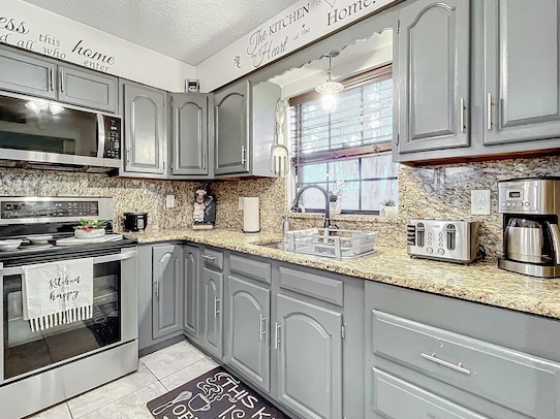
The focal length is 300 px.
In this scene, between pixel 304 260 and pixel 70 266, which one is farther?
pixel 70 266

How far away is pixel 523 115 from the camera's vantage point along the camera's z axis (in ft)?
3.64

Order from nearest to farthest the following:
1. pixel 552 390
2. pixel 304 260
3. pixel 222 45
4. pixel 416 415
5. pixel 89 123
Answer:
pixel 552 390 → pixel 416 415 → pixel 304 260 → pixel 89 123 → pixel 222 45

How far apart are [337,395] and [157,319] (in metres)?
1.55

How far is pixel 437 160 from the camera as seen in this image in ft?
4.81

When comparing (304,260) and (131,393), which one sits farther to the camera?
(131,393)

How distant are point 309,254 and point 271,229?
1036mm

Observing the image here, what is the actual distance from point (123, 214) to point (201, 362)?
147cm

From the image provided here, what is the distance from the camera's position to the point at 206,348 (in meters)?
2.25

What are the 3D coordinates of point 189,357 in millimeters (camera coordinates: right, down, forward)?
(-690, 1128, 2282)

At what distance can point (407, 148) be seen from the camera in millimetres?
1438

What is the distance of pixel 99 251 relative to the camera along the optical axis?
1.92m

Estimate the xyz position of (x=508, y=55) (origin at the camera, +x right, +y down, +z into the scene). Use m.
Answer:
(0.89, -0.60, 1.13)

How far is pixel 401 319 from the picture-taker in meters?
1.14

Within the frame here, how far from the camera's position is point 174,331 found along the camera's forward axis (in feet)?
7.99

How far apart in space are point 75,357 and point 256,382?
1118 mm

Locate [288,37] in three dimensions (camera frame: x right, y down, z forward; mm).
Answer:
(59, -1176, 1996)

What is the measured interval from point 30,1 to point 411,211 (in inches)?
113

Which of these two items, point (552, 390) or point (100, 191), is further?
point (100, 191)

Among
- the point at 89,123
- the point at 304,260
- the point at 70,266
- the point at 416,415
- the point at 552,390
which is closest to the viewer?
the point at 552,390

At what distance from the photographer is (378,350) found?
1.21 meters

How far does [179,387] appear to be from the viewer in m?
1.92

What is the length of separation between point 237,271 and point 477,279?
4.31ft
